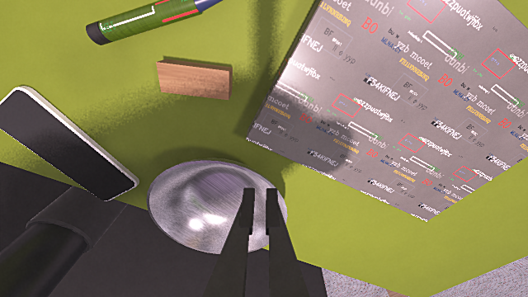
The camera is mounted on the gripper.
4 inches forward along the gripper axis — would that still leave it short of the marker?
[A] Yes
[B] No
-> B
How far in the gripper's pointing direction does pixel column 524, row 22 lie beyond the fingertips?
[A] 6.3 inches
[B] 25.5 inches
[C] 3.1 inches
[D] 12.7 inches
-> C
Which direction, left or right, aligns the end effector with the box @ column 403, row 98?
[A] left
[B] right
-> B
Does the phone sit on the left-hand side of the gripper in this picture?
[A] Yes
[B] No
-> A
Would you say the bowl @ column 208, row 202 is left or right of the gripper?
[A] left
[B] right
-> A
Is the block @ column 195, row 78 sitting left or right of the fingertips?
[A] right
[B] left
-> B
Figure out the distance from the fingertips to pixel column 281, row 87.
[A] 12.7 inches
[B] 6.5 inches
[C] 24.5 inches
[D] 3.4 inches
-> D
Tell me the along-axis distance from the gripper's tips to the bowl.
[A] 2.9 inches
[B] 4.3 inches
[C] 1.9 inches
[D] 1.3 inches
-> A
